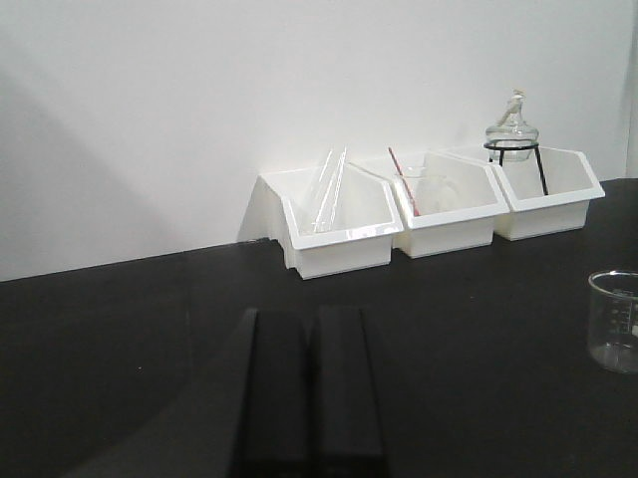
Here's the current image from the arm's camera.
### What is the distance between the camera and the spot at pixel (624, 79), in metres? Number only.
0.974

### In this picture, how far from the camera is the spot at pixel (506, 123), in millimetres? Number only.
774

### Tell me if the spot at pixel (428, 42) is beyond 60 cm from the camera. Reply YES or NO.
YES

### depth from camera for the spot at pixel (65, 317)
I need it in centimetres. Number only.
61.5

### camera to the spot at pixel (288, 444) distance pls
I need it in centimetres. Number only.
7.6

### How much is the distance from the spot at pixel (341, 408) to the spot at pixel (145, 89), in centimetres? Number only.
74.6

